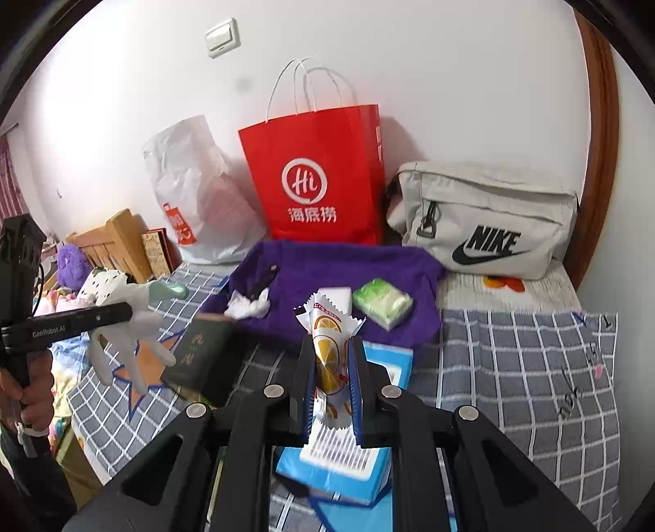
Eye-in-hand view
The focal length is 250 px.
sensor-to-pixel 484,348 distance:
28.5 centimetres
sensor-to-pixel 519,178 distance:
31.6 centimetres
sensor-to-pixel 326,267 distance:
46.4 centimetres
sensor-to-pixel 522,353 distance:
26.4 centimetres
sensor-to-pixel 259,104 distance:
43.8 centimetres
sensor-to-pixel 402,234 distance:
45.2 centimetres
true distance pixel 519,178 to pixel 259,104:
53.2 centimetres
lens-to-pixel 230,165 distance:
55.1 centimetres
